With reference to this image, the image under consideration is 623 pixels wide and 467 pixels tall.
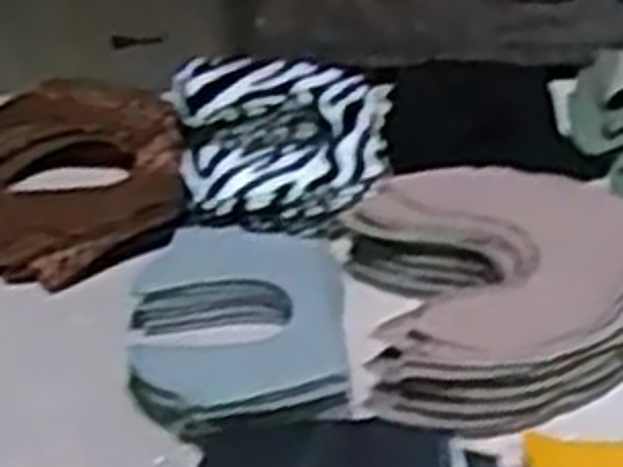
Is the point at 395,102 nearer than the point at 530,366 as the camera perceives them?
No

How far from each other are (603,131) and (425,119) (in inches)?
4.79

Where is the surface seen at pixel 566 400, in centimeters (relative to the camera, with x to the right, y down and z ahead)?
(14.3, 9.4, 76.6)

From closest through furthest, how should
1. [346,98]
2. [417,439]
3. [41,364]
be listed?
[417,439], [41,364], [346,98]

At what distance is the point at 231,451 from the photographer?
72.8 centimetres

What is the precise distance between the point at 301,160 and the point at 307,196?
26 millimetres

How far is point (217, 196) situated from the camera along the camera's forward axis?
86.4cm

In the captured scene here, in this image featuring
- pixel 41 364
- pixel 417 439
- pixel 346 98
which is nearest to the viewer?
pixel 417 439

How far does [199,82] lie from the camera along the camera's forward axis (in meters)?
0.945

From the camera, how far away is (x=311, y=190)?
869 mm

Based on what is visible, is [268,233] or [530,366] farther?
[268,233]

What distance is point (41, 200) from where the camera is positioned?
3.000ft

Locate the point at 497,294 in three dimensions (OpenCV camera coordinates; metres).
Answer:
(0.104, 0.034, 0.768)

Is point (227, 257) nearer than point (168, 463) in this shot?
No

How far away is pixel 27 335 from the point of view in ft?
2.755

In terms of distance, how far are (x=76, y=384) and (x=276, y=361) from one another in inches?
4.79

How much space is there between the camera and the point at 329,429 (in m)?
0.727

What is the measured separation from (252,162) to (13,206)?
0.162m

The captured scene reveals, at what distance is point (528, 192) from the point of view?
0.852m

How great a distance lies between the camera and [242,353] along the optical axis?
0.776 meters

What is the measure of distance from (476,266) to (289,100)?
0.644ft

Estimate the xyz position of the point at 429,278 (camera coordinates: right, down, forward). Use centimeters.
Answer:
(7.2, 2.7, 83.6)

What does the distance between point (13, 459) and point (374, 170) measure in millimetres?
285
